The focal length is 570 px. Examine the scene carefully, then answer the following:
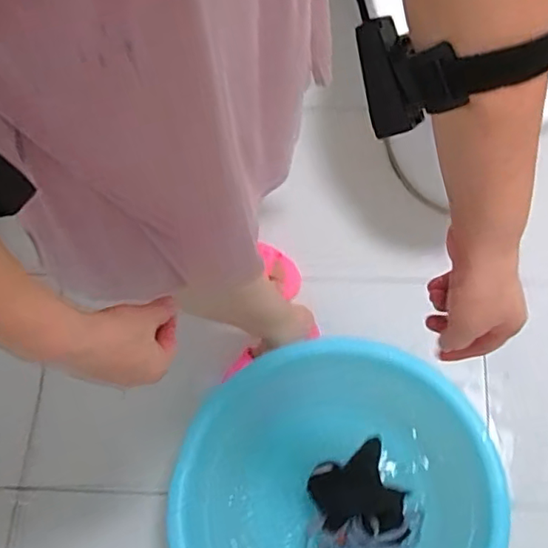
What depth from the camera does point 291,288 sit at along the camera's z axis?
1.076 metres

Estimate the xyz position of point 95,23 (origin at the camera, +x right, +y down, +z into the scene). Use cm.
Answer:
(-11.2, -15.8, 39.7)

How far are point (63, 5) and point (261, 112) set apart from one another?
0.785 feet

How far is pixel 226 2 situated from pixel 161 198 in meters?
0.168

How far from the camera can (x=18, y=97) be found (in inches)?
16.94

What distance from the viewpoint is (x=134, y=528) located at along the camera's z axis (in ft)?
3.100

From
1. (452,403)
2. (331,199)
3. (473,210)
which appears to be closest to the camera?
(473,210)

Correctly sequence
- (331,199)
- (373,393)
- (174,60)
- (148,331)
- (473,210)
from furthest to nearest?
(331,199)
(373,393)
(148,331)
(174,60)
(473,210)

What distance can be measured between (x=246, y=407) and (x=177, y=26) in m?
0.638

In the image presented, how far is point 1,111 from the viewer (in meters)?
0.446

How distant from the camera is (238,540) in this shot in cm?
84.9

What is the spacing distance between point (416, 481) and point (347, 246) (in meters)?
0.473

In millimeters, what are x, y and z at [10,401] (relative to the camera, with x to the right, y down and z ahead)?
(-464, 231, 1058)

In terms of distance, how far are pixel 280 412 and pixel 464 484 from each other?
0.997 ft

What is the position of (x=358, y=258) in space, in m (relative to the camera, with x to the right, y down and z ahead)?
(0.167, -0.029, 1.122)

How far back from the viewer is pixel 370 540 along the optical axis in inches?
31.67

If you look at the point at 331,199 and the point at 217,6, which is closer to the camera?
the point at 217,6

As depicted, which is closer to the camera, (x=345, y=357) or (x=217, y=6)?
(x=217, y=6)

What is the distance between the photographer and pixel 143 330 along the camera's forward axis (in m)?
0.469

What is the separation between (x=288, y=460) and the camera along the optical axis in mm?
890

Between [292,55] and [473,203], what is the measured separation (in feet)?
0.955

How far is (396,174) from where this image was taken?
1.153m

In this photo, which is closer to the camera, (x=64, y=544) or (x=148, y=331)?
(x=148, y=331)
